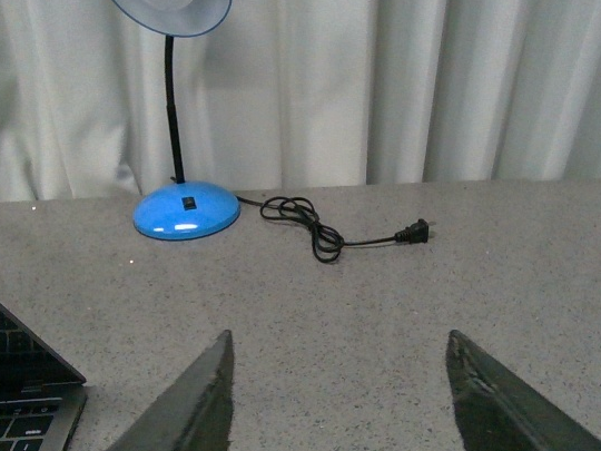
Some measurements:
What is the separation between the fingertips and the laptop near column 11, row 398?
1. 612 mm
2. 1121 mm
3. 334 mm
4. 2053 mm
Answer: 3
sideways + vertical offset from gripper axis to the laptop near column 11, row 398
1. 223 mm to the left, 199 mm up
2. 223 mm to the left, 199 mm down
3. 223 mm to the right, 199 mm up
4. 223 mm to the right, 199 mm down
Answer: 2
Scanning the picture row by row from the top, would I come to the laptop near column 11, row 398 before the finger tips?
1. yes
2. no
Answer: 2
